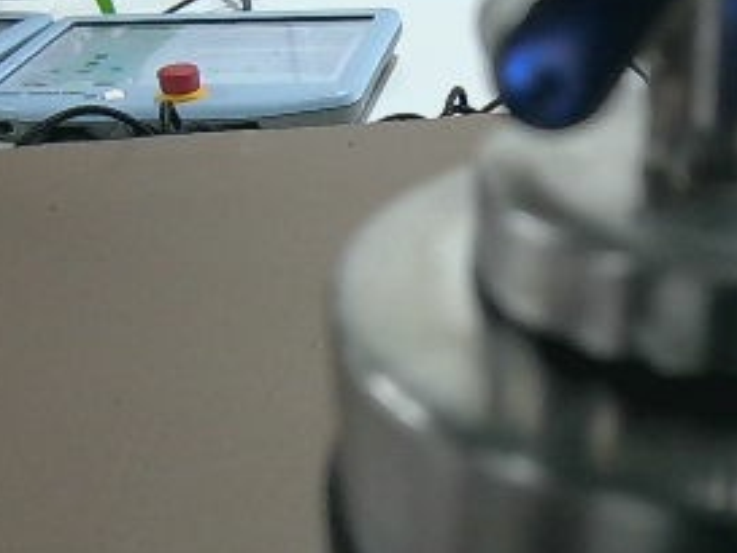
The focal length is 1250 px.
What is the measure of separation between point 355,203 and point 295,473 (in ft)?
0.643

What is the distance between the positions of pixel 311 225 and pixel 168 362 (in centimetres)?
11.5

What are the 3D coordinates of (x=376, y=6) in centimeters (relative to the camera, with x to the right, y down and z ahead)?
(0.9, -25.0, 117.1)

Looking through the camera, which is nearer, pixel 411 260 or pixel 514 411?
pixel 514 411

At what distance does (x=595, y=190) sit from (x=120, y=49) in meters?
0.867

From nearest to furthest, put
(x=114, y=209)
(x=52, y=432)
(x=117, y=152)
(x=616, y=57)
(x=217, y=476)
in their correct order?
(x=616, y=57), (x=217, y=476), (x=52, y=432), (x=114, y=209), (x=117, y=152)

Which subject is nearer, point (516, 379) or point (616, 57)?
point (616, 57)

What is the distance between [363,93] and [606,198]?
71.2cm

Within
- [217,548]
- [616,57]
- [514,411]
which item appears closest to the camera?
[616,57]

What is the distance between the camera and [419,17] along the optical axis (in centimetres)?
112.4

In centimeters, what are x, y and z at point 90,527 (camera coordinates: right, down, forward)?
(-7.9, 7.2, 37.2)

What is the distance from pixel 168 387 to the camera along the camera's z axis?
43.7 cm

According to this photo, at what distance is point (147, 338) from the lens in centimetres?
46.7

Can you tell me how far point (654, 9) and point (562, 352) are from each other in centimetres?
6.1

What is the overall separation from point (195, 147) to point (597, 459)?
0.471 metres

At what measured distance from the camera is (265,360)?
0.446m

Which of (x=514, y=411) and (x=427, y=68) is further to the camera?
(x=427, y=68)

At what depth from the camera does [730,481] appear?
0.590 ft

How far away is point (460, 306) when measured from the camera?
22.4cm

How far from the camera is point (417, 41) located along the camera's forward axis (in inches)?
41.73

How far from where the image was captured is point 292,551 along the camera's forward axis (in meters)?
0.353

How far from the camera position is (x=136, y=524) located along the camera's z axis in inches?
14.61

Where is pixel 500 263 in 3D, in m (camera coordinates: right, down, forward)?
(0.022, -0.002, 0.212)
